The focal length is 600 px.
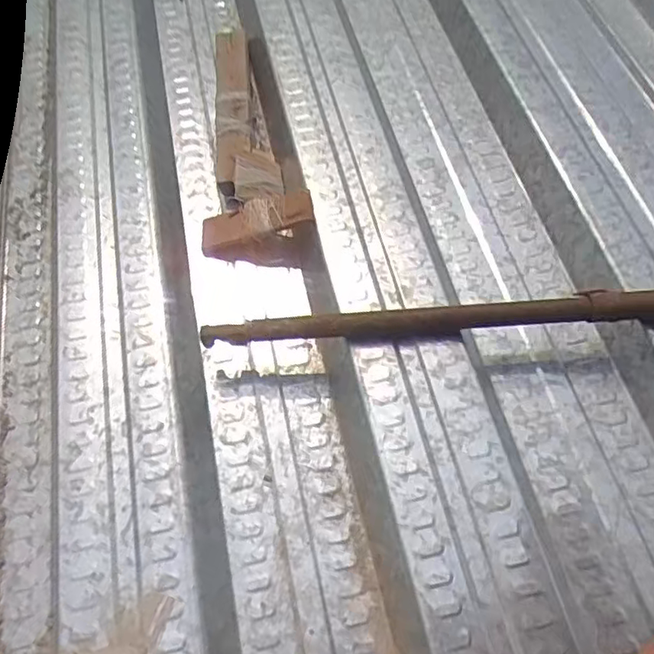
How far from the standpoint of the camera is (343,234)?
75.2 cm

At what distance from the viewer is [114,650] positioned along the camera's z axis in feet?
1.749

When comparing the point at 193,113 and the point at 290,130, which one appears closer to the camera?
the point at 290,130

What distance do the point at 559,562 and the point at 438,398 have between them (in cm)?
19.9

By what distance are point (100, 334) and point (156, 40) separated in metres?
0.591

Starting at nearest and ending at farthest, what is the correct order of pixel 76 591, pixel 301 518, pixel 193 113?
pixel 76 591 → pixel 301 518 → pixel 193 113

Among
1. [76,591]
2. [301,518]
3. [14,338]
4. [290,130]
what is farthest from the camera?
[290,130]

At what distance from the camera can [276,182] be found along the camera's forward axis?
0.830 m

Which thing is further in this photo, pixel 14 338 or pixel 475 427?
pixel 14 338

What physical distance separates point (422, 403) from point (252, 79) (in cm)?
60.4

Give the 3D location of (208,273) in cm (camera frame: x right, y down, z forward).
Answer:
(-16.0, -7.2, 81.6)

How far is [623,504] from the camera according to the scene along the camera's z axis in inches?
24.45

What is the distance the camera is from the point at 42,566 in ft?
2.035

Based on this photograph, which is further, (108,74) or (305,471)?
(108,74)

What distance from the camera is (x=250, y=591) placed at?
1.982 feet

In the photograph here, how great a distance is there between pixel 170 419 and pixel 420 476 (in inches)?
10.55

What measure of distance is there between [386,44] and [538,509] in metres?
0.751

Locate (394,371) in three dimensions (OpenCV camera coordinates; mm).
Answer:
(73, 49, 654)

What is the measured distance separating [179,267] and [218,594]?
0.401 metres

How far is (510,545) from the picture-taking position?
56.2cm

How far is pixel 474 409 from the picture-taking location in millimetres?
628

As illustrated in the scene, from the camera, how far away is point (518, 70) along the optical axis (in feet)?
2.824

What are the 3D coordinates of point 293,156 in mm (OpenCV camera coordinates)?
(-48, -239, 842)
